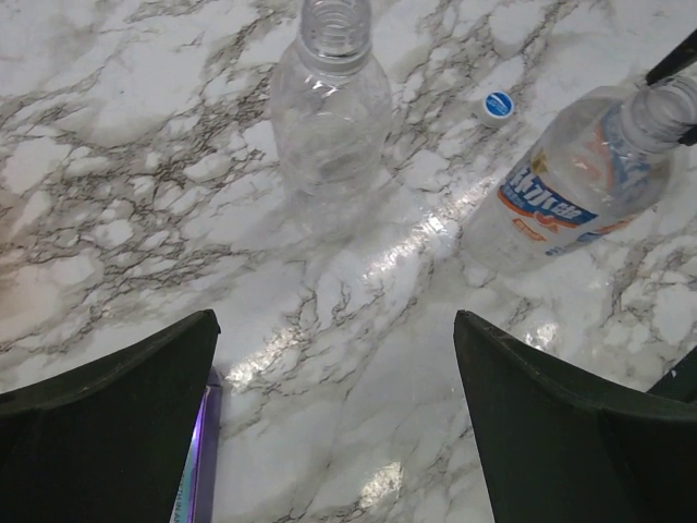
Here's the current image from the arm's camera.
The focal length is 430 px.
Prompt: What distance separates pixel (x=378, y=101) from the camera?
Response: 205 millimetres.

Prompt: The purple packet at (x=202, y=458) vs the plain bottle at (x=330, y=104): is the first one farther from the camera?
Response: Yes.

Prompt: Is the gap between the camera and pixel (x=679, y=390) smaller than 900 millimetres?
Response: Yes.

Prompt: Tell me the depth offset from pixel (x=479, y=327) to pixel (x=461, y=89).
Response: 274 millimetres.

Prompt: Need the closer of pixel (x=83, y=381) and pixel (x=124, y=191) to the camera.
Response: Pixel (x=83, y=381).

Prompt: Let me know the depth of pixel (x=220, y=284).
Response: 341 millimetres.

